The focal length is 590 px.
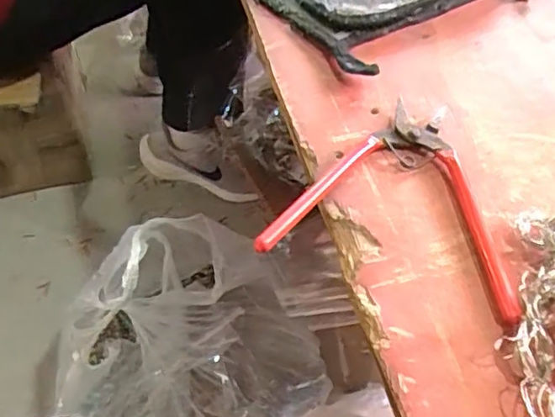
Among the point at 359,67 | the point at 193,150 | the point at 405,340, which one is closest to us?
the point at 405,340

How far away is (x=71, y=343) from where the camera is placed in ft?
2.067

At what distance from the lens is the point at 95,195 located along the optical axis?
1.058 m

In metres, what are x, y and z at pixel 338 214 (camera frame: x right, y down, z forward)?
(0.034, 0.003, 0.327)

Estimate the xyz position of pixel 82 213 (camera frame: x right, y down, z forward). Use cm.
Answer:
(-33.5, 0.8, 102.1)

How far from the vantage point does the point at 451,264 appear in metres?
0.308

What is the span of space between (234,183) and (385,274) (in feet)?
2.310

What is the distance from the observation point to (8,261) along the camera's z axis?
0.981m

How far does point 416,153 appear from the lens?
355 mm

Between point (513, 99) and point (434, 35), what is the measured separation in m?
0.081

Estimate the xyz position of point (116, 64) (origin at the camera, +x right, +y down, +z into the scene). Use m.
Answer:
(-0.347, -0.311, 1.277)

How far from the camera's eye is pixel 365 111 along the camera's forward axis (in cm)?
38.2

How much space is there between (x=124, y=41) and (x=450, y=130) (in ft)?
3.613

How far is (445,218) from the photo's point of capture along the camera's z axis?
1.070 feet

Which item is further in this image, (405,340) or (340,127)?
(340,127)

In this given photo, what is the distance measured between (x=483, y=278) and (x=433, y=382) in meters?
0.064

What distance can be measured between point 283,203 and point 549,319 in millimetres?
712

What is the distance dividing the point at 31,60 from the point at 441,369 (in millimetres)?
776

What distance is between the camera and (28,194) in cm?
105.8

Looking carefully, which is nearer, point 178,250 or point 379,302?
point 379,302

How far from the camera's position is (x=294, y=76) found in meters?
0.398

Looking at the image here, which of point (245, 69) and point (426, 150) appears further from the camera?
point (245, 69)

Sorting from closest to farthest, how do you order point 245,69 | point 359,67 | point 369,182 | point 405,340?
1. point 405,340
2. point 369,182
3. point 359,67
4. point 245,69
